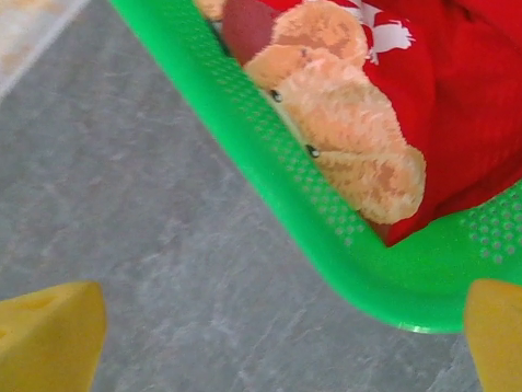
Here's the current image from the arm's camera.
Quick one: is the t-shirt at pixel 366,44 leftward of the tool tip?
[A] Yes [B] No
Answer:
[B]
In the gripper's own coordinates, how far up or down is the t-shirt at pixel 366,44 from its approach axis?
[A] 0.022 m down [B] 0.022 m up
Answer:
[B]
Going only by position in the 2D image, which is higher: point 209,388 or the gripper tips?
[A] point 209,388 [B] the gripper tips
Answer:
[B]
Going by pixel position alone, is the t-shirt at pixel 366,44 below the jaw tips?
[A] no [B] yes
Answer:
[A]
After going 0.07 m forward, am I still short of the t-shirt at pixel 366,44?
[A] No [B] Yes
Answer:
[B]
